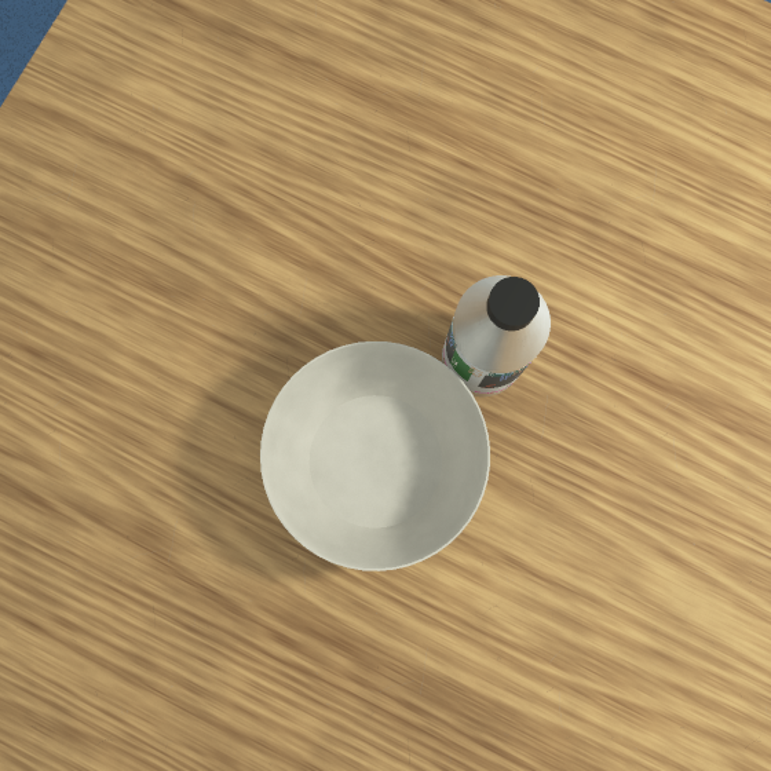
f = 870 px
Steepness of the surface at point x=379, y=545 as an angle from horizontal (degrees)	57
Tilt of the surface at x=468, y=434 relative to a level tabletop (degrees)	64
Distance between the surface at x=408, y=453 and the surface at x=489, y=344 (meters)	0.142
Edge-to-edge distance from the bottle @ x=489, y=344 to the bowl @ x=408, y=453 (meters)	0.006
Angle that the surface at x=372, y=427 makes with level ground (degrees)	0
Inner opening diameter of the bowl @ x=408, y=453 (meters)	0.154
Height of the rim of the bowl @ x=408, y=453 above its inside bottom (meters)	0.058
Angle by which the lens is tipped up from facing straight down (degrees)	10
